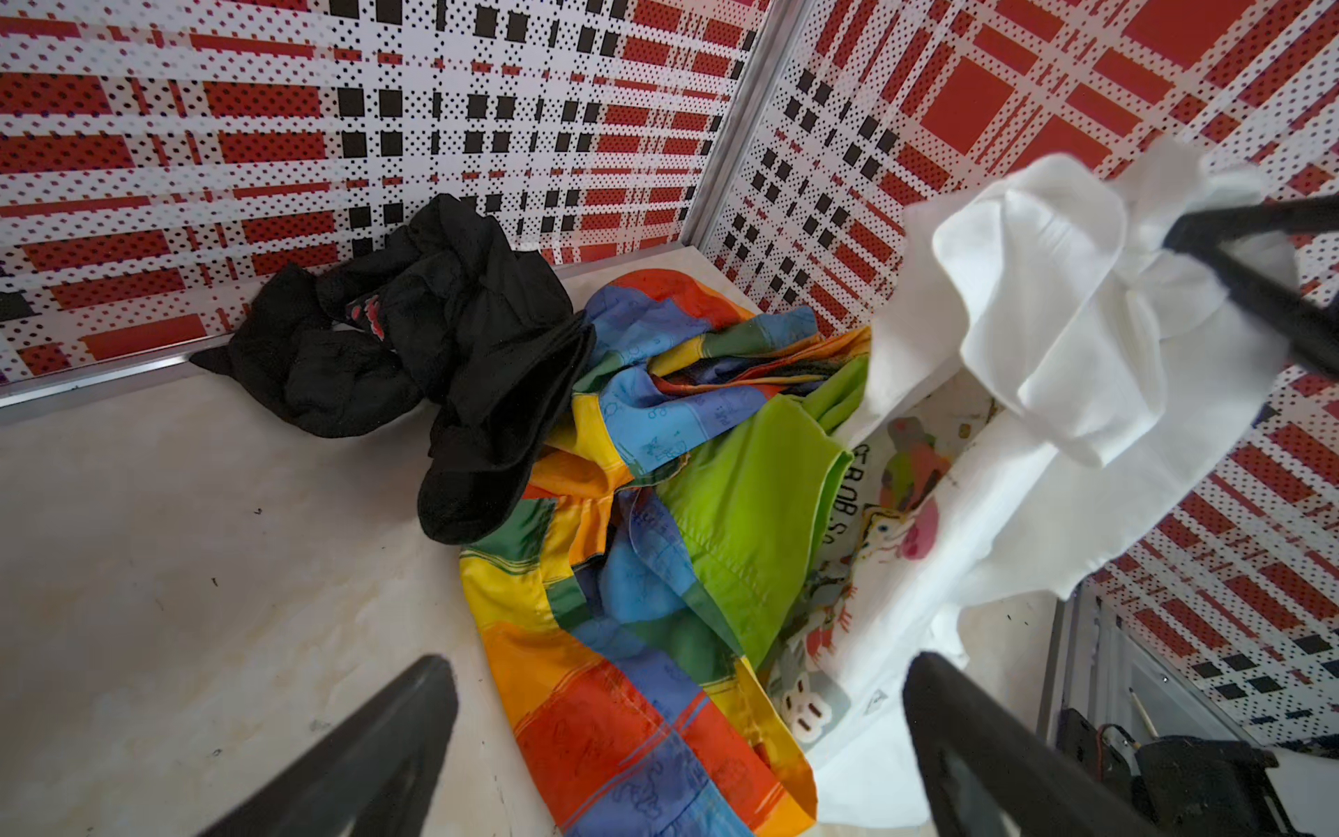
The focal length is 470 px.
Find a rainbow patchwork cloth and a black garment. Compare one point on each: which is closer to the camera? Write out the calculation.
Rainbow patchwork cloth: at (634, 582), depth ≈ 33.7 cm
Black garment: at (471, 335), depth ≈ 38.6 cm
Depths: 33.7 < 38.6
Closer: rainbow patchwork cloth
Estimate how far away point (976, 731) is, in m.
0.073
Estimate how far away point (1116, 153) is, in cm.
47.4
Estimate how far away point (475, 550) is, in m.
0.332
